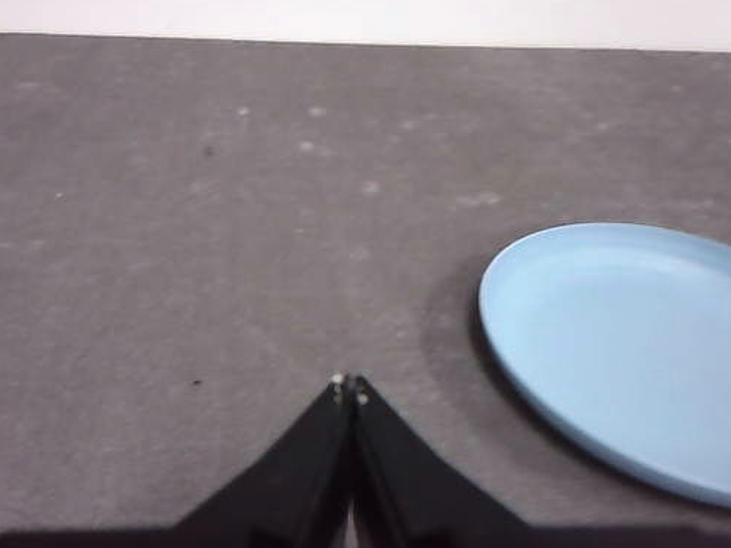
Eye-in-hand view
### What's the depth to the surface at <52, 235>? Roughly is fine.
40 cm

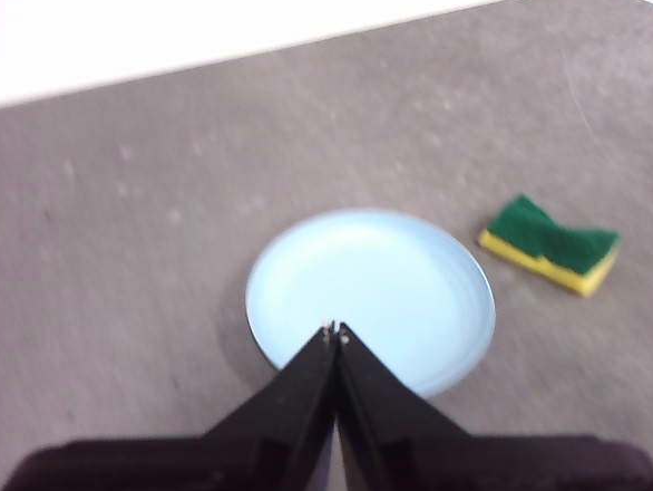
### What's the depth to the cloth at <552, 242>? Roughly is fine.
45 cm

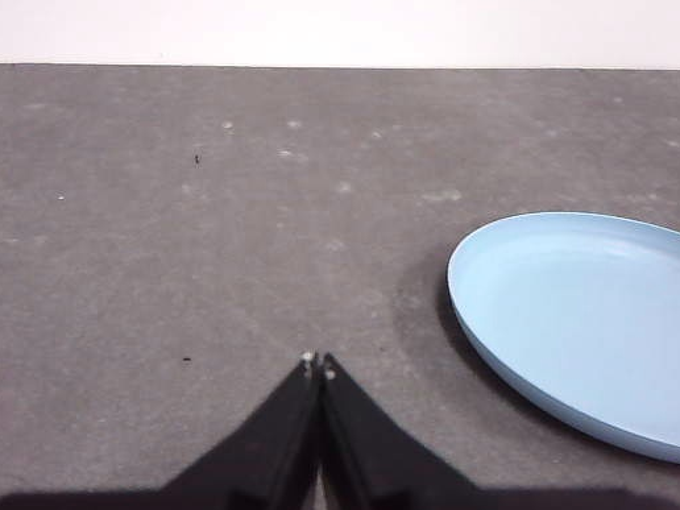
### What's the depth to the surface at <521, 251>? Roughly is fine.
39 cm

